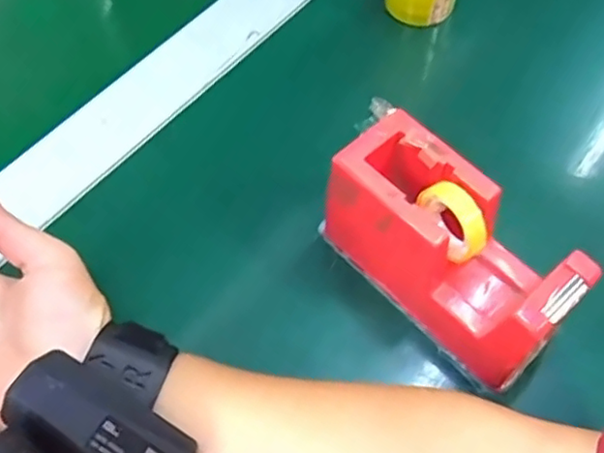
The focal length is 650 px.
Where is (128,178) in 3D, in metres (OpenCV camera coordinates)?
(-0.118, -0.032, 0.443)

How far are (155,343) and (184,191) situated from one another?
16.5 cm

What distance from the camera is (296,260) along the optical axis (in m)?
0.440

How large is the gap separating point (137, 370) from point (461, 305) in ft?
0.508

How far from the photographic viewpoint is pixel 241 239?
17.52 inches

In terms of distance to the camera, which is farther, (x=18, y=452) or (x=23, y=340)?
(x=23, y=340)

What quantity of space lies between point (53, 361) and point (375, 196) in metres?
0.156

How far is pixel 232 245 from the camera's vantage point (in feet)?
1.465

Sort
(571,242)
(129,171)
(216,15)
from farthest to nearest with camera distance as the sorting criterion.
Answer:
(571,242) > (216,15) > (129,171)

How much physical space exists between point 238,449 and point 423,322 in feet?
0.421

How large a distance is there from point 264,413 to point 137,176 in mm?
225

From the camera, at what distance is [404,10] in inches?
18.28

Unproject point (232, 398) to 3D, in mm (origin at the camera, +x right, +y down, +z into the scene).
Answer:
(-30, 74, 278)

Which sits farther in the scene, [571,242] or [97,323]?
[571,242]

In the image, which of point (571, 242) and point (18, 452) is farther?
point (571, 242)

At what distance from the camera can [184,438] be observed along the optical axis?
0.831 ft

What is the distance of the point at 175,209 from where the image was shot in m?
0.445

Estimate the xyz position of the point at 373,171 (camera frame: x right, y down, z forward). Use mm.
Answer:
(34, -26, 308)

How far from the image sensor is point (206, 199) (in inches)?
17.39

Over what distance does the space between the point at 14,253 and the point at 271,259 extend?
177mm

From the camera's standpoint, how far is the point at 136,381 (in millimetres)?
278

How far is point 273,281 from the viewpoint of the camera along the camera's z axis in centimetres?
44.5

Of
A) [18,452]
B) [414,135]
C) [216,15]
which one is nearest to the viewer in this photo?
[18,452]
